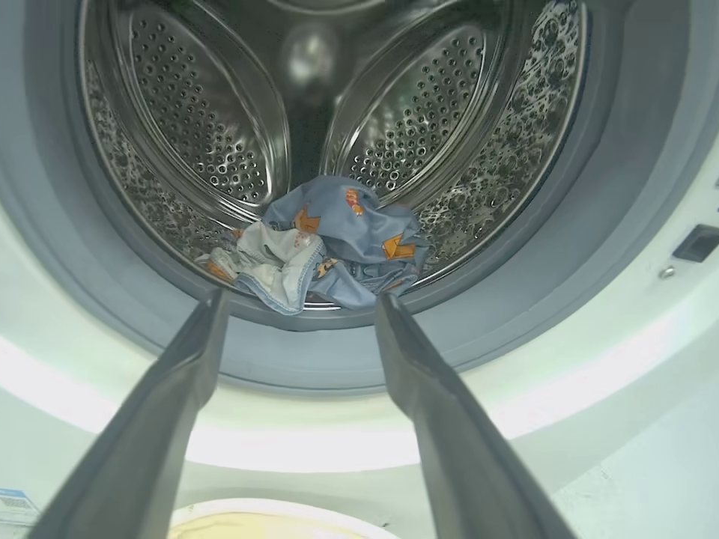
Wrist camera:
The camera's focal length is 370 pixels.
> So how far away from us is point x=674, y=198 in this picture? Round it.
20 cm
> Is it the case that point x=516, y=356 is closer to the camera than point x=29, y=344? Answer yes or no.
no
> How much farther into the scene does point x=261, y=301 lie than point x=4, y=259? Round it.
14 cm
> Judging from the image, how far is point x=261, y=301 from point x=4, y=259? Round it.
17 cm
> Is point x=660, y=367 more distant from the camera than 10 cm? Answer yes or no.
yes
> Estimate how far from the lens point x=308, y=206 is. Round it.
32 cm
